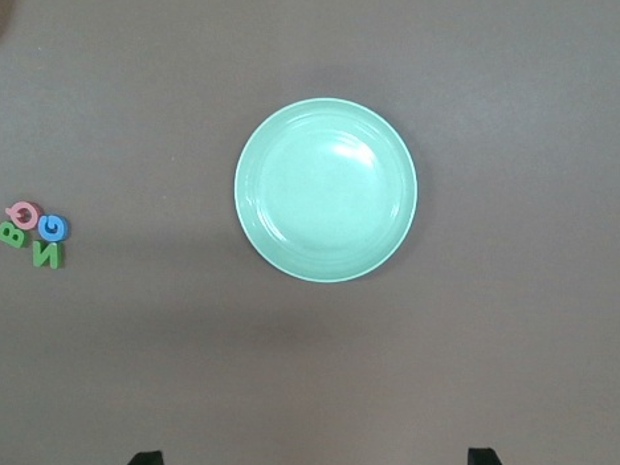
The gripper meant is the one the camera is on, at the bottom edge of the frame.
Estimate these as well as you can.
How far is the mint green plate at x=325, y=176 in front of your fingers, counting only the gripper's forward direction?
About 0.427 m.
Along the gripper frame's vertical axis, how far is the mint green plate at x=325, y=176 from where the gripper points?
0.118 m up.
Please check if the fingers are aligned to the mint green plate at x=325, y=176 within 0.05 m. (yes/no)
No.
